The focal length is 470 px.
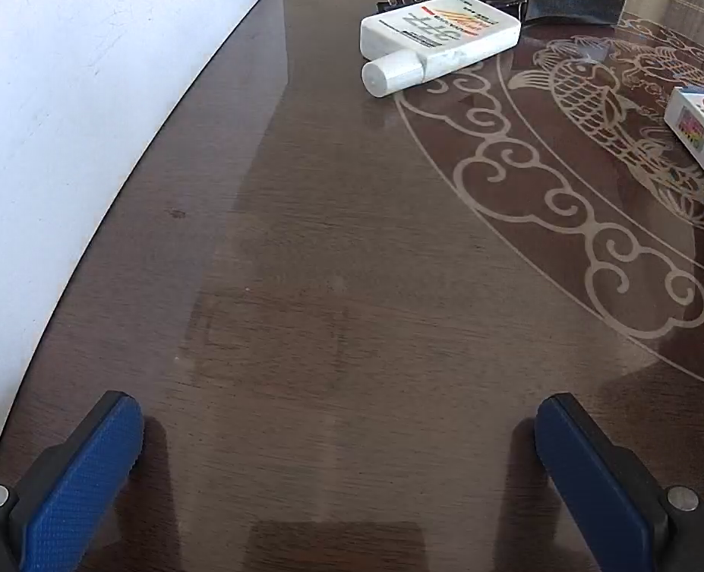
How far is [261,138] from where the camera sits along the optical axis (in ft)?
0.567

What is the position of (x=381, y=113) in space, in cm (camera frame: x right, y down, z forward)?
(1.3, -7.0, 18.3)

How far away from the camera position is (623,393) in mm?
117

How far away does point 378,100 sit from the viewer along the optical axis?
188 mm

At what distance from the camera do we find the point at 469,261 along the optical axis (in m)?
0.142

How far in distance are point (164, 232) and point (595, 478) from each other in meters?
0.141

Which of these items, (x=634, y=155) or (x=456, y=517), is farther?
(x=634, y=155)

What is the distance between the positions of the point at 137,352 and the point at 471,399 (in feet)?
0.305

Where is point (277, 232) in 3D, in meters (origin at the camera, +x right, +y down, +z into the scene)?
(-0.024, -0.017, 0.147)

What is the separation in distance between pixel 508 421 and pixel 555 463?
0.063 feet

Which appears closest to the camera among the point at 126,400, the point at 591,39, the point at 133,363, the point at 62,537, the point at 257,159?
the point at 62,537

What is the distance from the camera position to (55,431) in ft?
0.352

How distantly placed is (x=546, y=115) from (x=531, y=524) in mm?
168

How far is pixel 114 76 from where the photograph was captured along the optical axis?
134mm

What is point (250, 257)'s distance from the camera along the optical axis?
0.141 m

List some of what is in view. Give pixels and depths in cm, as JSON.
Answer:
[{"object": "table", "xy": [348, 268], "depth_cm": 14.0}]

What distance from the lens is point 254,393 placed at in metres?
0.117

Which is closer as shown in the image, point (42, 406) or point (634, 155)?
point (42, 406)
